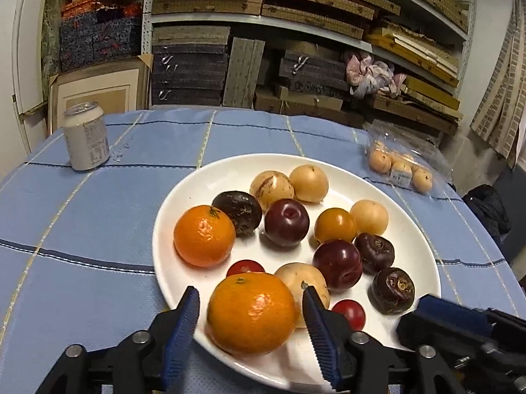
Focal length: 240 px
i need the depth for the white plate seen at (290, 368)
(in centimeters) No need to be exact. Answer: about 13cm
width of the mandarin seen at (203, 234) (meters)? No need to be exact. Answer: about 0.04m
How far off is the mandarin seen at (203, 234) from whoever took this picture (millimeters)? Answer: about 162mm
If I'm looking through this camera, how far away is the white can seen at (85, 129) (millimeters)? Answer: about 236mm
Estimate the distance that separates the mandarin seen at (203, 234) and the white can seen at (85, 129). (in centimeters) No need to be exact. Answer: about 24cm
